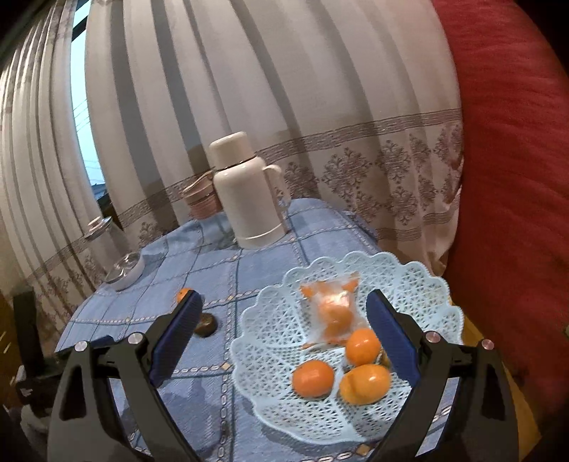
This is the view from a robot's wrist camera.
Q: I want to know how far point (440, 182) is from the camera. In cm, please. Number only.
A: 67.7
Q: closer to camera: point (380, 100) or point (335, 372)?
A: point (335, 372)
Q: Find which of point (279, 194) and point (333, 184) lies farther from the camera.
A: point (333, 184)
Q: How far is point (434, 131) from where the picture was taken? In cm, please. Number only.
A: 60.3
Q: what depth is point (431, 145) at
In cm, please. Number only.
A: 62.6
